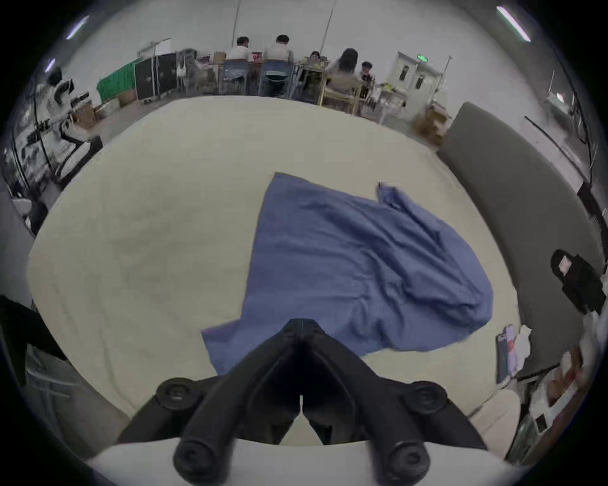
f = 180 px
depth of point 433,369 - 21 cm.
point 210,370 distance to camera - 17 cm.
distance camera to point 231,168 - 39 cm.
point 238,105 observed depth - 72 cm.
